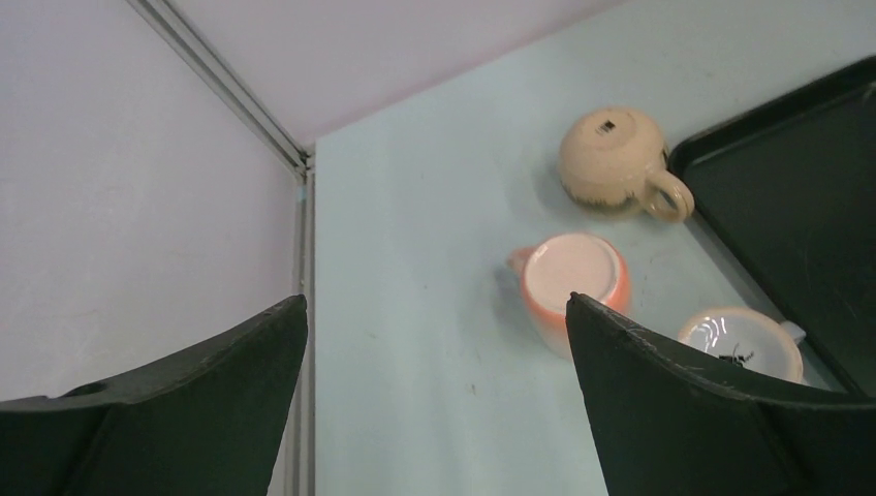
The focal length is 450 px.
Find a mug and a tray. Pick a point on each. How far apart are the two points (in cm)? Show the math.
Mug: at (619, 181), depth ≈ 39.3 cm
Tray: at (777, 169), depth ≈ 41.7 cm
Offset across the image ≈ 16.1 cm
Depth offset = 41.7 − 39.3 = 2.4 cm
Distance = √(offset across the image² + depth offset²) = √(16.1² + 2.4²) = 16.3 cm
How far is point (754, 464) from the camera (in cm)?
6.1
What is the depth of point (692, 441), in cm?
7.6
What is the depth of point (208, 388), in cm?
8.6
